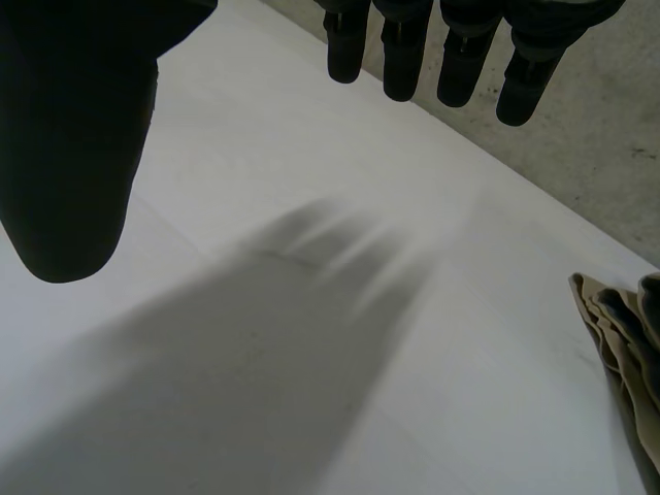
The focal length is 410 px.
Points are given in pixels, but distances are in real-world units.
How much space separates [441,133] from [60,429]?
559 mm

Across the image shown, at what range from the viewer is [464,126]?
0.630 meters

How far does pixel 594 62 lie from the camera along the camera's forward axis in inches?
20.65

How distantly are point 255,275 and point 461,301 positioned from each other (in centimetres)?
13.5

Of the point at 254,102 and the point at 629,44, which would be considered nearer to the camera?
the point at 254,102

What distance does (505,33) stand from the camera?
0.559m

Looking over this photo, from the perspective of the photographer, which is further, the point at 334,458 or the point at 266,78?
the point at 266,78

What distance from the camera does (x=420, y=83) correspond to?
2.093ft

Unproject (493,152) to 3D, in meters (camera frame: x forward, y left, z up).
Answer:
(0.623, -0.257, 0.142)

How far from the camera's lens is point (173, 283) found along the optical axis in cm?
16.2

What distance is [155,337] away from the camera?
14.1 cm

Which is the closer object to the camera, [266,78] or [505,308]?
[505,308]

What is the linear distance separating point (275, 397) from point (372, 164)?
9.74 inches

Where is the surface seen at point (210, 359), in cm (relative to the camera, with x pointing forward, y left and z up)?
(14.5, 4.1, -4.1)

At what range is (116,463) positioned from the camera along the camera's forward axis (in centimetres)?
11.0

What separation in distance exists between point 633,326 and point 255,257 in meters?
0.277

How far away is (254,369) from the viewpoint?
0.150 m
